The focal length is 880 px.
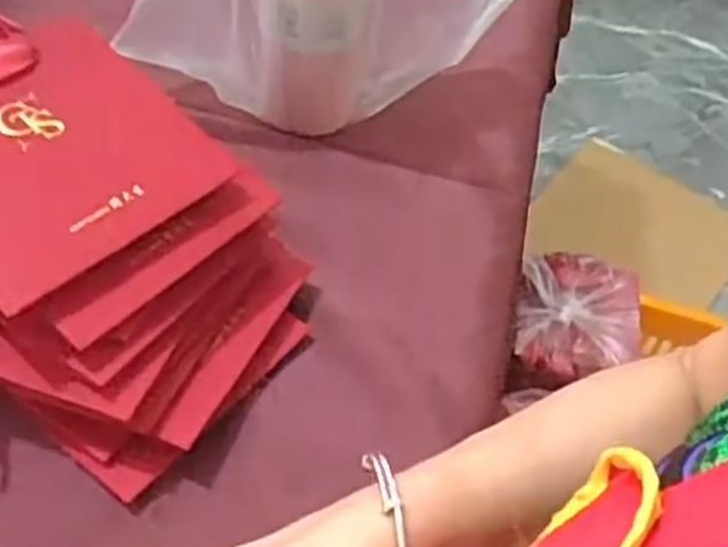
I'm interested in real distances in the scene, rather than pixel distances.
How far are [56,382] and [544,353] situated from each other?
2.197 feet

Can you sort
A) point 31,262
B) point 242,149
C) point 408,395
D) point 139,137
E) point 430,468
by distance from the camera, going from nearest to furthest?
point 430,468, point 31,262, point 139,137, point 408,395, point 242,149

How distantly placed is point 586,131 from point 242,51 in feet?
5.157

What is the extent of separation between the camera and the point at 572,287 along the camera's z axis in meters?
1.060

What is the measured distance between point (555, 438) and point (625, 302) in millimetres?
749

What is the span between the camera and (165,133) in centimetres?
46.6

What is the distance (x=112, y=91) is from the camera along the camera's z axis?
1.541 ft

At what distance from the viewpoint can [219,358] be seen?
0.477m

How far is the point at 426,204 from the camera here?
1.962 ft

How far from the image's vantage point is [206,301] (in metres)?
0.467

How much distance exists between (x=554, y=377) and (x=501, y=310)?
456 millimetres

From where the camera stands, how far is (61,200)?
0.430 metres

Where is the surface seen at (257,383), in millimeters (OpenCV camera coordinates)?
(-60, 61, 500)

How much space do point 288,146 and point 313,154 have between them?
0.020 m

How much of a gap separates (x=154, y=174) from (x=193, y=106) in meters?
0.198

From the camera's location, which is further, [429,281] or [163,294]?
[429,281]

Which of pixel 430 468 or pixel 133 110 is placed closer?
pixel 430 468

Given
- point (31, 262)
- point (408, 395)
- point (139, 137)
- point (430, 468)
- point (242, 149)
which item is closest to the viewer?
point (430, 468)

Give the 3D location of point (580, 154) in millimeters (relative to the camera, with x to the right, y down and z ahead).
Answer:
(480, -264, 1943)

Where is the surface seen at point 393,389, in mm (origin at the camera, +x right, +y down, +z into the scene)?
(17, 68, 522)

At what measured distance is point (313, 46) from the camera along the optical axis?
0.580 meters

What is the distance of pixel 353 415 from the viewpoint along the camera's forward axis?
19.98 inches
